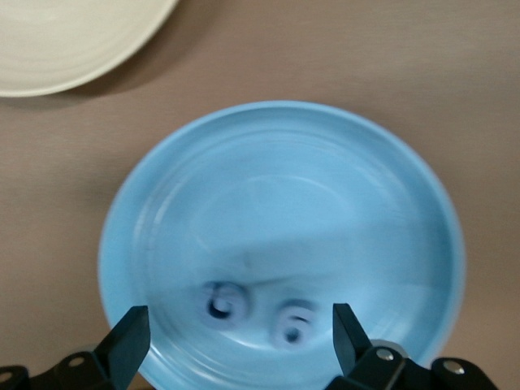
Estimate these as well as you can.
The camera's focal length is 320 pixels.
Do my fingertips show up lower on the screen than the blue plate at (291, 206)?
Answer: Yes.
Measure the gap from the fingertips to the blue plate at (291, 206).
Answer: 6.4 cm away.
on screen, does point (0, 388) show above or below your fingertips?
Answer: In the image, point (0, 388) is below the fingertips.
